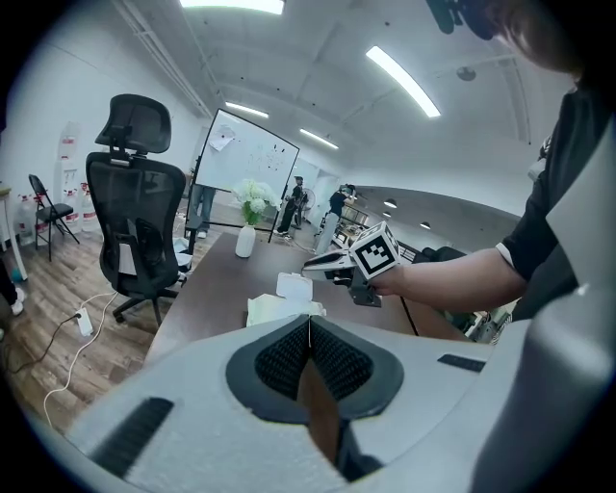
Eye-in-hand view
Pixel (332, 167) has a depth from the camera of 16.0 feet.
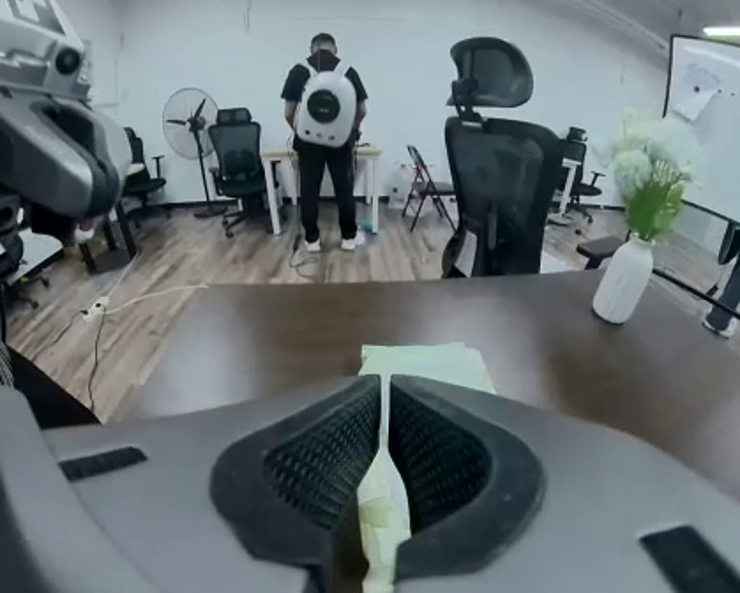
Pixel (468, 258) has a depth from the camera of 2.9 feet.
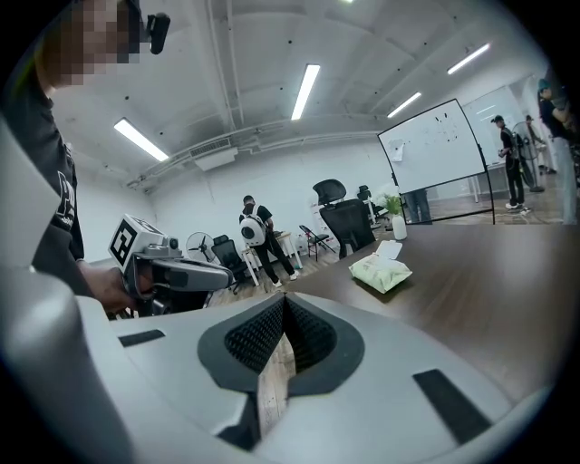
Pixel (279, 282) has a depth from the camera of 7.4 feet.
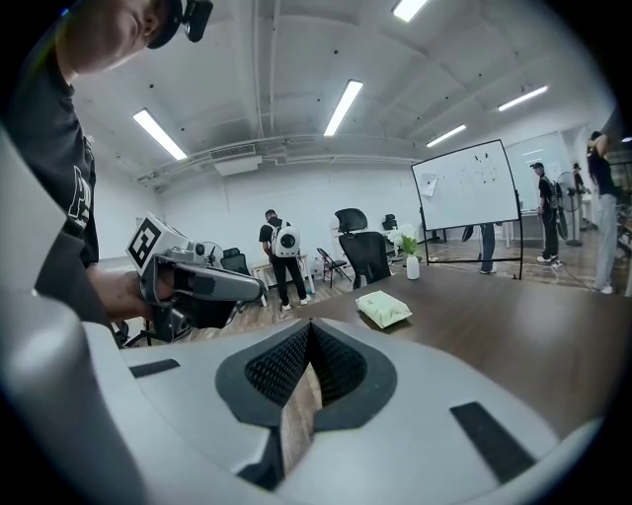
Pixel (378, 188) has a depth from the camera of 13.0 feet.
